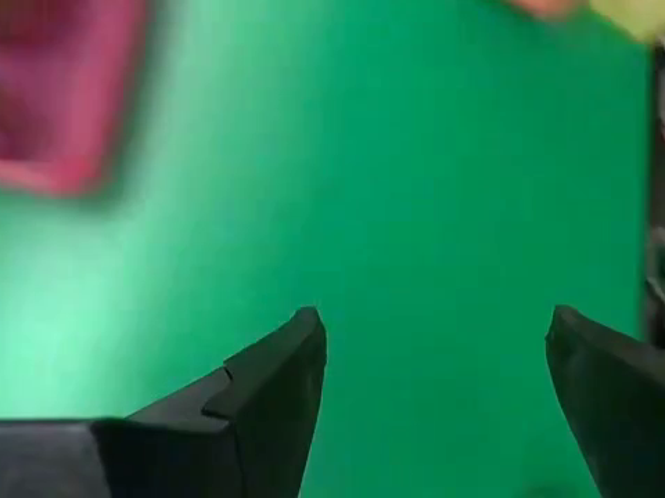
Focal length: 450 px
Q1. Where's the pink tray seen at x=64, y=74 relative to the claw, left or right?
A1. Left

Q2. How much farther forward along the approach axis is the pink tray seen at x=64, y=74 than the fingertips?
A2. 6.1in

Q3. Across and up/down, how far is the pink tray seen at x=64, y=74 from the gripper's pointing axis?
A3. 7.3in left, 2.5in up

